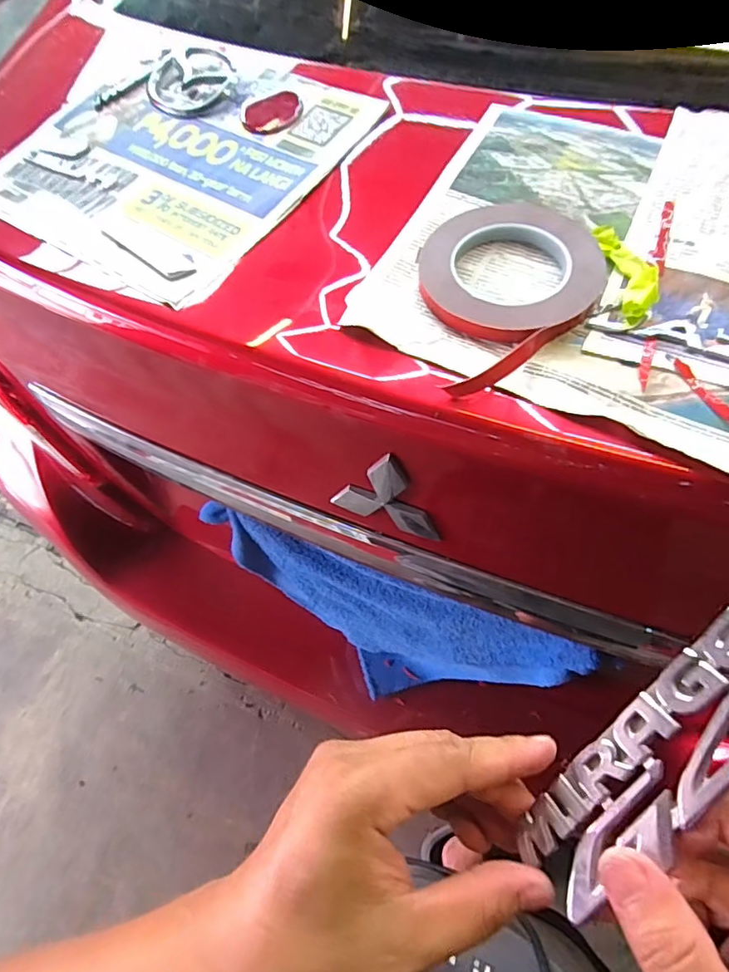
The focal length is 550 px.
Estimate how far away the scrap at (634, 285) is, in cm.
37.3
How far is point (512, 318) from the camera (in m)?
0.364
